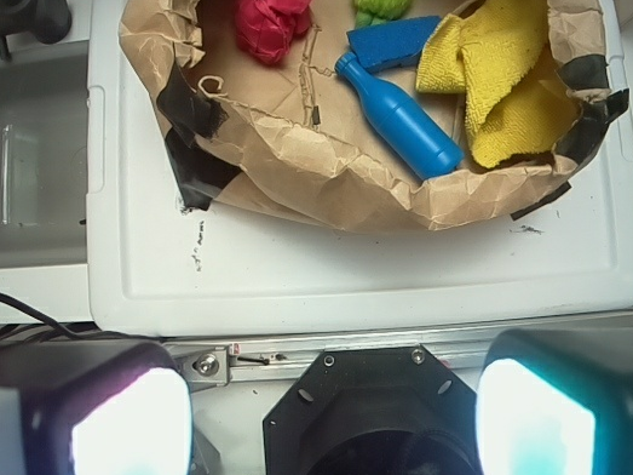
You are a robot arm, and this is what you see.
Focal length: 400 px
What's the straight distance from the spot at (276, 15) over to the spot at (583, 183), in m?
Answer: 0.289
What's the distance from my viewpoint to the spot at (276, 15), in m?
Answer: 0.294
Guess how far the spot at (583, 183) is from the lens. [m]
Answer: 0.329
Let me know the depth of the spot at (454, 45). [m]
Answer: 0.283
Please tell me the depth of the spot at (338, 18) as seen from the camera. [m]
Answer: 0.322
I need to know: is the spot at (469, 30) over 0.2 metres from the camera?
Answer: yes
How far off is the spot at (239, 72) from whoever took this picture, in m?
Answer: 0.322
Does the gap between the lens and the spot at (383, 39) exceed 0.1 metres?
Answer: yes
